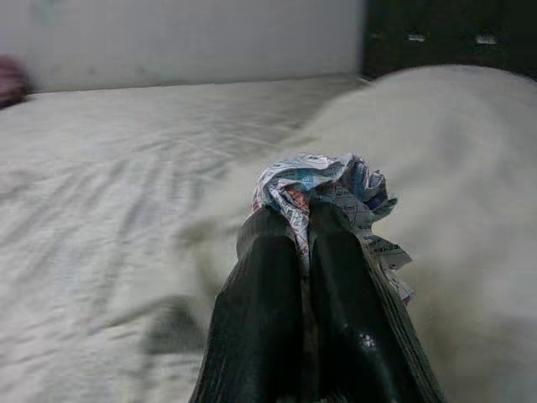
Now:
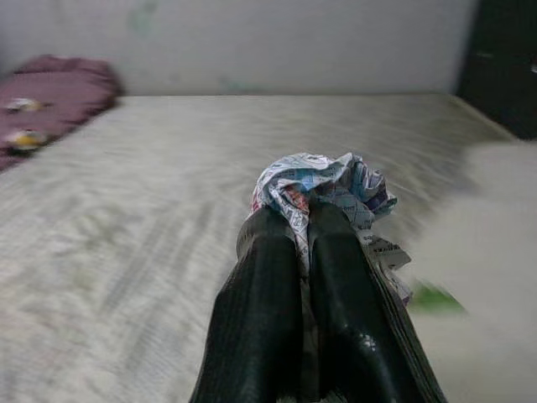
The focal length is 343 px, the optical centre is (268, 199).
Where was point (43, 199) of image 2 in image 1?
out of view
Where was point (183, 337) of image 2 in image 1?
[86, 248]
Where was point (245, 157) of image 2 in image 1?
[162, 126]
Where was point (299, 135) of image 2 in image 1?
[216, 108]
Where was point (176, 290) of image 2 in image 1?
[82, 219]
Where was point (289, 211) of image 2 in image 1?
moved
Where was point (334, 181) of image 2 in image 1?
on the gripper
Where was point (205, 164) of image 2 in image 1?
[120, 134]
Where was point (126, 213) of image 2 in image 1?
[32, 173]
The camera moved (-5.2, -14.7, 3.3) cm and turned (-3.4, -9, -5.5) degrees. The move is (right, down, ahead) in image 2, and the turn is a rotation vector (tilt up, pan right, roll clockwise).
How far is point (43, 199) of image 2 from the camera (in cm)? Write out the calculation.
Same point in image 1: out of view, so can't triangulate
Depth by eye ≈ 69.8 cm
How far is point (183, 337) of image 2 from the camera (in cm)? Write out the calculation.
Same point in image 1: (86, 248)
Lens distortion: small
Corrected for the turn = (86, 248) rotated by (3.4, 9, 5.5) degrees = (148, 211)
Shift in y = 211 − 337 = -126 px
Pixels from centre = 211 − 199 = 12 px
Depth = (focal length × move down − pixels from centre × move ahead) / shift = (343 × (-14.7) − 12 × 3.3) / (-126) = (-5042.1 − 39.6) / (-126) = -5081.7 / (-126) = 40.3 cm
